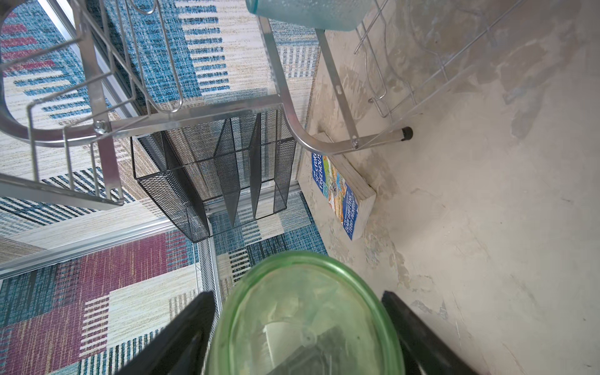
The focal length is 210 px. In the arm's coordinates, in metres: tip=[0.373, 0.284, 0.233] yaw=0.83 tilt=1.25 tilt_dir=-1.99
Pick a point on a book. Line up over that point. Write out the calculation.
Book: pixel (344, 188)
Spot straight below the gripper: (583, 186)
Error right in the picture ≈ -0.203 m
Error up in the picture ≈ -0.179 m
Picture right, in the arm's axes = (cos(yaw), sin(yaw)) = (cos(0.83), sin(0.83)) = (0.675, 0.738)
Picture up, in the arm's axes = (-sin(yaw), cos(yaw)) = (-0.738, 0.675)
Move = error right × picture right + error up × picture up = -0.203 × (0.675, 0.738) + (-0.179) × (-0.738, 0.675) = (-0.005, -0.271) m
Target = tip + move = (0.373, 0.284) + (-0.005, -0.271) = (0.368, 0.013) m
Distance to move = √((-0.005)² + (-0.271)²) = 0.271 m
Lined up to begin with (within 0.02 m)? 0.271 ≥ 0.02, so no
